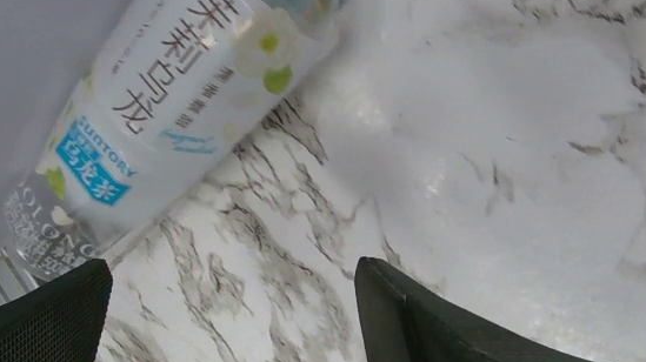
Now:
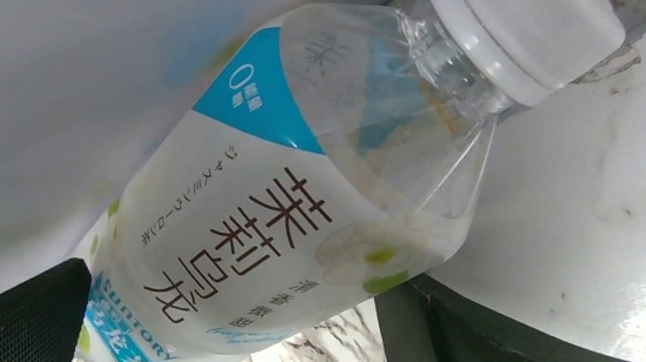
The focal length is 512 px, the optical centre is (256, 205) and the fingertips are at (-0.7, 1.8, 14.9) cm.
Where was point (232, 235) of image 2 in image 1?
[176, 42]
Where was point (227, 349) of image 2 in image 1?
[175, 158]
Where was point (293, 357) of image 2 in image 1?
[225, 224]
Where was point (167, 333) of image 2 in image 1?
[130, 147]
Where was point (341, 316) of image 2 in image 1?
[258, 172]
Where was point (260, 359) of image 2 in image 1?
[199, 232]
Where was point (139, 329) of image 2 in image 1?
[107, 153]
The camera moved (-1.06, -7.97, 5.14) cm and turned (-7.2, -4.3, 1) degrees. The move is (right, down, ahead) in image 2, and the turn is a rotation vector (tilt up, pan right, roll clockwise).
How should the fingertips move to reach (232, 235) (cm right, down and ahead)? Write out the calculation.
Same point in image 1: (176, 42)
Lens distortion: small
Without the rotation = (176, 42) rotated by (7.2, 4.3, -1) degrees = (209, -29)
Parallax in y = -29 - 235 = -264 px
Pixels from centre = -29 - 205 = -234 px
Depth = (focal length · move down - pixels from centre · move ahead) / parallax = (512 · (-7.97) - (-234) · 5.14) / (-264) = (-4080.64 - (-1202.76)) / (-264) = -2877.88 / (-264) = 10.9 cm
Right of the camera = (x - centre x) · depth / focal length = (232 - 256) · 10.9 / 512 = -0.5 cm
Down from the camera = (y - centre y) · depth / focal length = (235 - 205) · 10.9 / 512 = 0.6 cm
Offset = (right, down, depth) - fingertips = (-0.5, 0.6, 10.9) - (-0.7, 1.8, 14.9) = (0.2, -1.2, -4.0) cm
Between the fingers? no
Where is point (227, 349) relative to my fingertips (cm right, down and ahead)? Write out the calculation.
Same point in image 1: (175, 158)
Lens distortion: small
Without the rotation = (175, 158) rotated by (7.2, 4.3, -1) degrees = (211, 94)
Parallax in y = 94 - 349 = -255 px
Pixels from centre = 94 - 205 = -111 px
Depth = (focal length · move down - pixels from centre · move ahead) / parallax = (512 · (-7.97) - (-111) · 5.14) / (-255) = (-4080.64 - (-570.54)) / (-255) = -3510.1 / (-255) = 13.8 cm
Right of the camera = (x - centre x) · depth / focal length = (227 - 256) · 13.8 / 512 = -0.8 cm
Down from the camera = (y - centre y) · depth / focal length = (349 - 205) · 13.8 / 512 = 3.9 cm
Offset = (right, down, depth) - fingertips = (-0.8, 3.9, 13.8) - (-0.7, 1.8, 14.9) = (-0.1, 2.1, -1.1) cm
Between the fingers? yes
